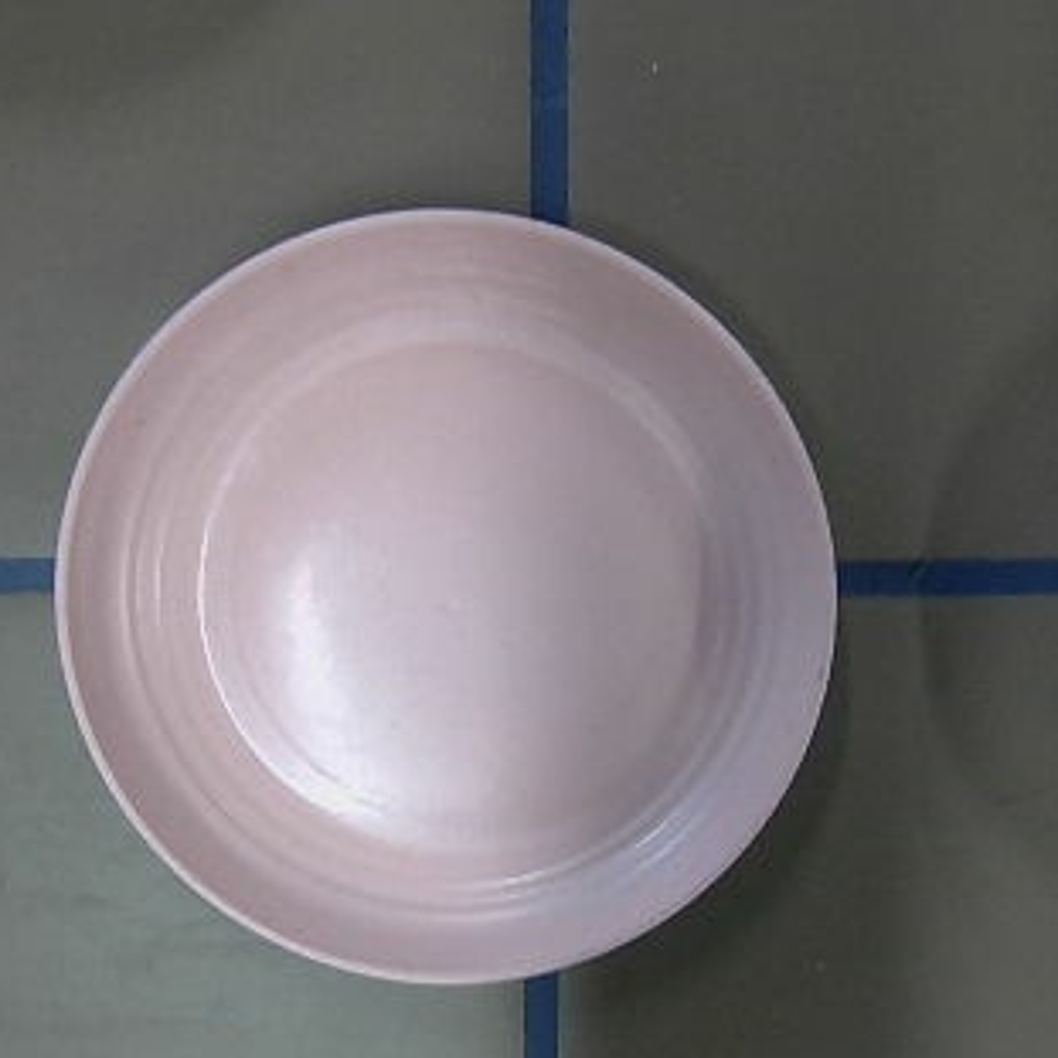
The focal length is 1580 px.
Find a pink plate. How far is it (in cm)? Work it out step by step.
Location: (447, 576)
Opposite edges: (170, 322), (719, 870)
Span in the image = √((719 - 170)² + (870 - 322)²) = 776 px
Real span ≈ 20.2 cm
Depth = focal length · real span / span in the image = 1580 · 20.2 / 776 = 41.1 cm
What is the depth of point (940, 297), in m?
0.42
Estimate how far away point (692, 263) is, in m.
0.42
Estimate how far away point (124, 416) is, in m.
0.40
